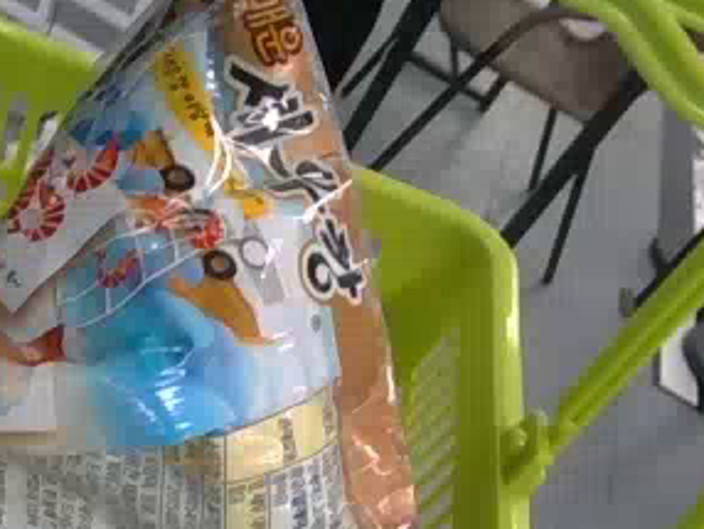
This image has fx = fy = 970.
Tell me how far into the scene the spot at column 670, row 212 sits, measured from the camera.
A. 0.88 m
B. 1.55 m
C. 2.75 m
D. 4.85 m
C
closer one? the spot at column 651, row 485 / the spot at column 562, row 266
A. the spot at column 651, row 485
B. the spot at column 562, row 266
A
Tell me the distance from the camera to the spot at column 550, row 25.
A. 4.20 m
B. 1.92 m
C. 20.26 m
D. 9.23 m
B
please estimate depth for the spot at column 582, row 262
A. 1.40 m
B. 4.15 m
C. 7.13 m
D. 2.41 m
D
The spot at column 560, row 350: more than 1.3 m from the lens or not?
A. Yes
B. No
A
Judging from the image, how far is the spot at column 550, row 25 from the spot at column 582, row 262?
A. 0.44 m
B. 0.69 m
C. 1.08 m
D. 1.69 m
B
